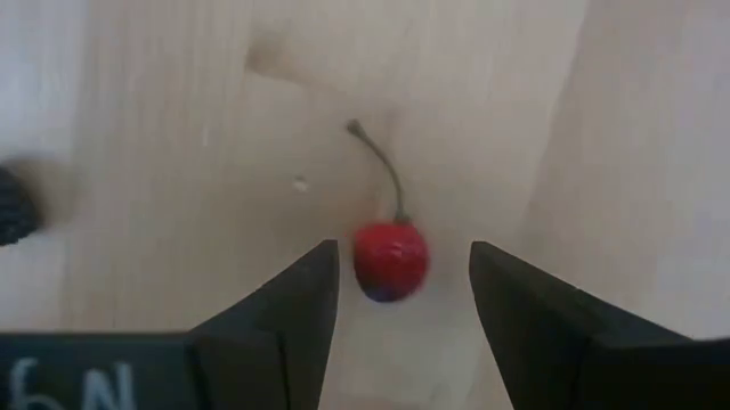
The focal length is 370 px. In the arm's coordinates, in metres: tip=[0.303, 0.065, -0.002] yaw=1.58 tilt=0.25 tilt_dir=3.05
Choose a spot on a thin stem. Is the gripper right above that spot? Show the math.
Thin stem: pixel (397, 190)
Spot straight below the gripper: (400, 266)
Error right in the image ≈ 0.000 m
Error up in the image ≈ 0.022 m
Image right, in the arm's axes = (cos(yaw), sin(yaw)) = (cos(1.58), sin(1.58)) = (-0.009, 1.000)
Image up, in the arm's axes = (-sin(yaw), cos(yaw)) = (-1.000, -0.009)
Move = error right × image right + error up × image up = 0.000 × (-0.009, 1.000) + 0.022 × (-1.000, -0.009) = (-0.022, 0.000) m
New position = tip + move = (0.303, 0.065) + (-0.022, 0.000) = (0.281, 0.065) m
Distance to move = √((-0.022)² + 0.000²) = 0.022 m
Lined up (within 0.02 m)? 0.022 ≥ 0.02, so no
